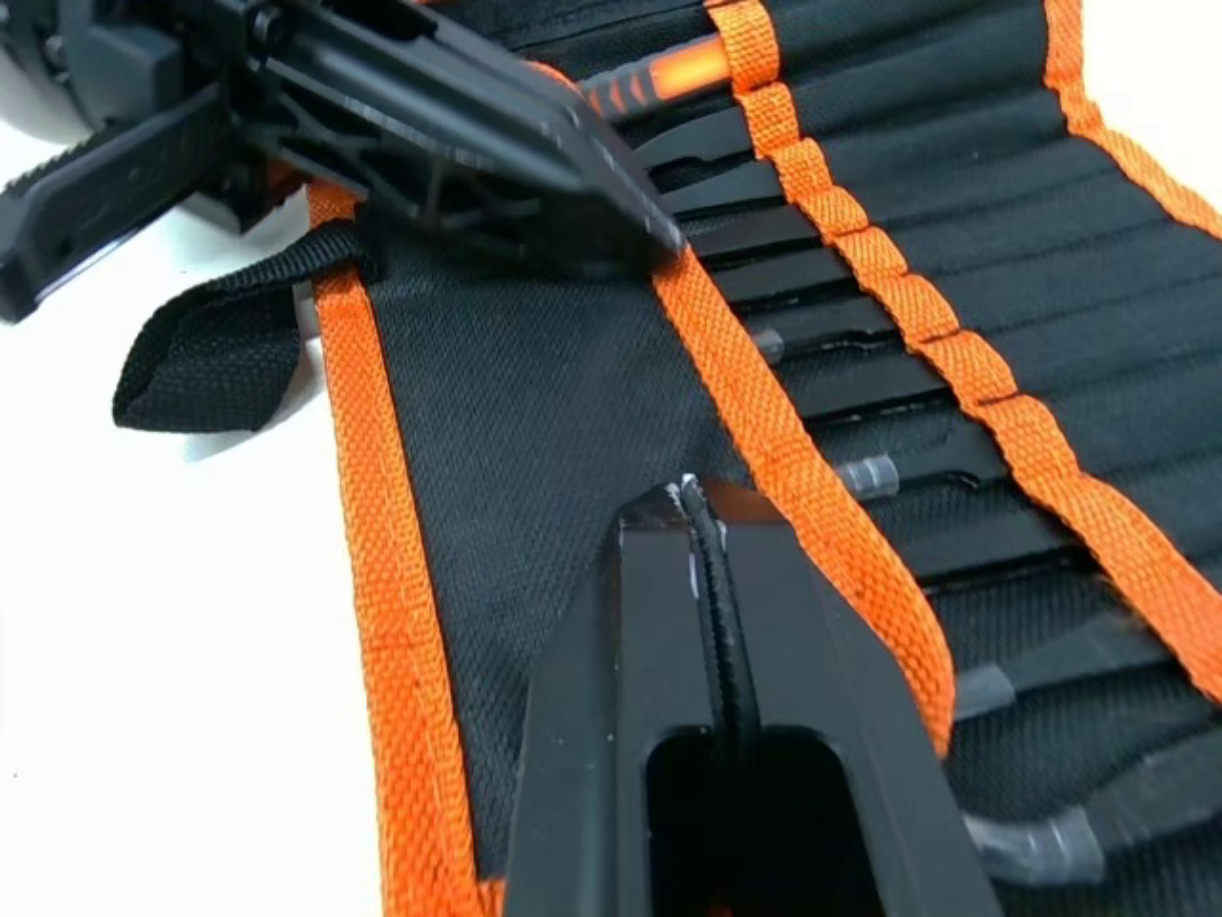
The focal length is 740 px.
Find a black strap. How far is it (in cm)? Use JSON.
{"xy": [214, 358], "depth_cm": 11.9}
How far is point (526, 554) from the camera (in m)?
0.100
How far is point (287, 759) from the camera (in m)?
0.091
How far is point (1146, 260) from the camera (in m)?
0.131
